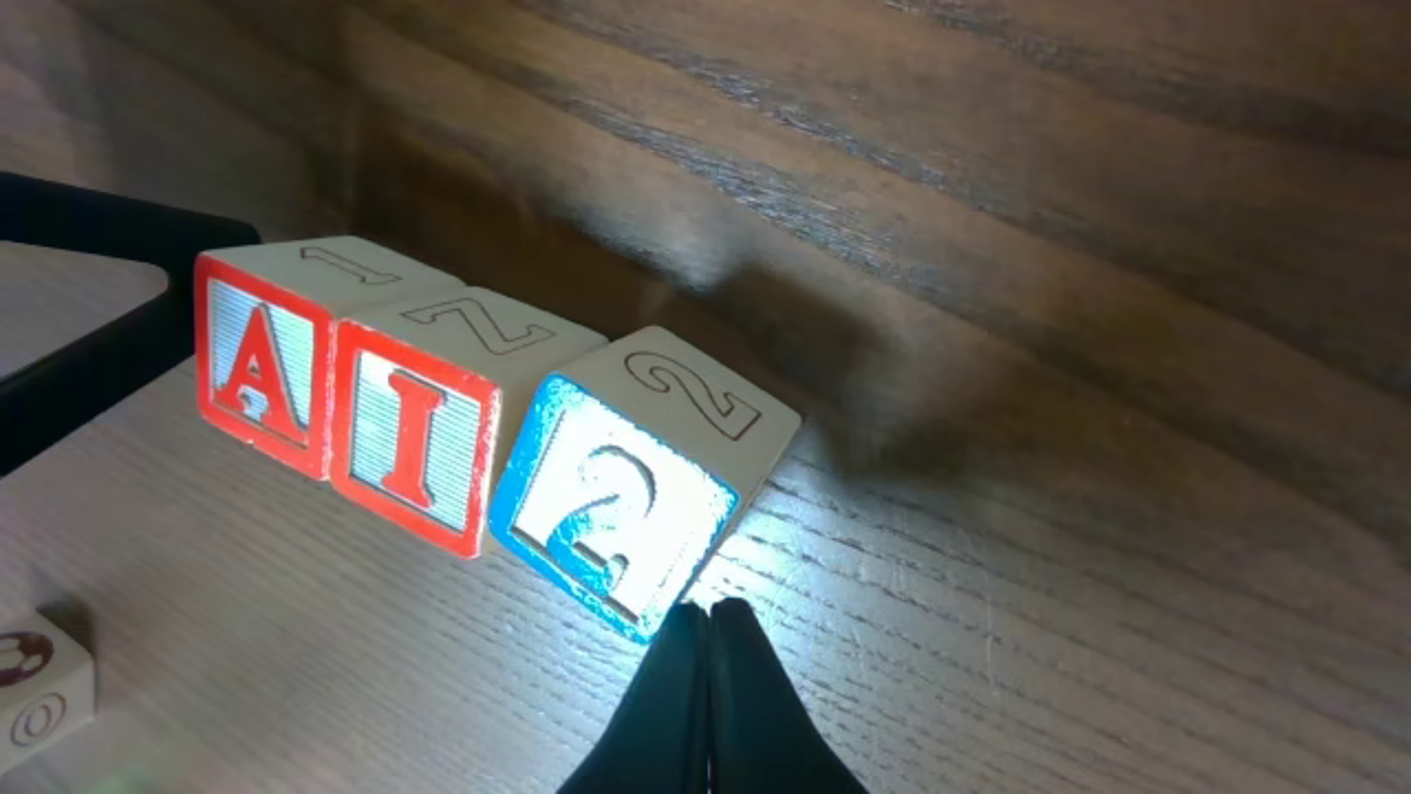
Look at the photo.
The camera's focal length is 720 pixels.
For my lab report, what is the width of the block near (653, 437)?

About 2.9 centimetres.

